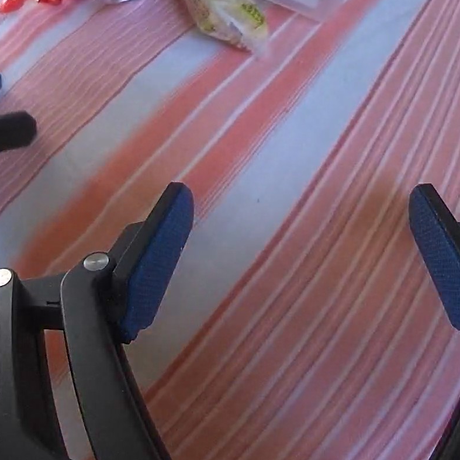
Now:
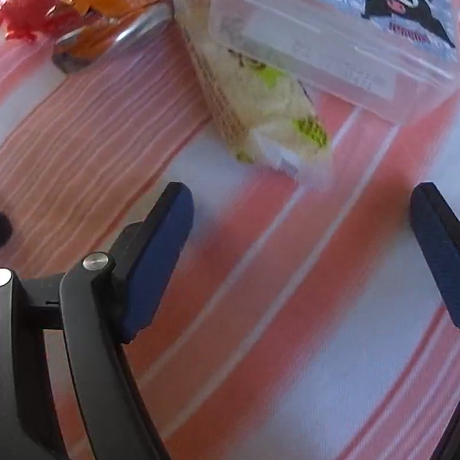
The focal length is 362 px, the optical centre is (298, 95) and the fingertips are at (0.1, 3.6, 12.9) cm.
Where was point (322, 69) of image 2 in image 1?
out of view
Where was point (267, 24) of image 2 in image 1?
out of view
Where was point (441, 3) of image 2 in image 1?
out of view
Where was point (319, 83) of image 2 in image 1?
out of view
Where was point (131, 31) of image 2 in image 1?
out of view
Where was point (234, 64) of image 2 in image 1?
out of view
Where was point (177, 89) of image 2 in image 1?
[173, 14]
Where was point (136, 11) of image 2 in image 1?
out of view
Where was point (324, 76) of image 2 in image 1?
out of view
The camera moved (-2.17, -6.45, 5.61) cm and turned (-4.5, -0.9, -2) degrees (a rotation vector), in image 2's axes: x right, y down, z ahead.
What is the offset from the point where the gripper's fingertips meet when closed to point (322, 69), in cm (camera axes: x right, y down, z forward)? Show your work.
In image 1: out of view, so can't triangulate
Depth by eye ≈ 11.9 cm
Right of the camera = (x − centre x) × depth ÷ focal length = (322 − 298) × 11.9 ÷ 362 = 0.8 cm
Down from the camera = (y − centre y) × depth ÷ focal length = (69 − 95) × 11.9 ÷ 362 = -0.9 cm
Offset = (right, down, depth) − fingertips = (0.8, -0.9, 11.9) − (0.1, 3.6, 12.9) = (0.7, -4.5, -1.0) cm
Would closing now pinch that exact spot? no
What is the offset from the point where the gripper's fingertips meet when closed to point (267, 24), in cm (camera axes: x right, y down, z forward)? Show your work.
In image 1: out of view, so can't triangulate
Depth by eye ≈ 11.3 cm
Right of the camera = (x − centre x) × depth ÷ focal length = (267 − 298) × 11.3 ÷ 362 = -1.0 cm
Down from the camera = (y − centre y) × depth ÷ focal length = (24 − 95) × 11.3 ÷ 362 = -2.2 cm
Offset = (right, down, depth) − fingertips = (-1.0, -2.2, 11.3) − (0.1, 3.6, 12.9) = (-1.1, -5.8, -1.6) cm
Would closing now pinch that exact spot? no
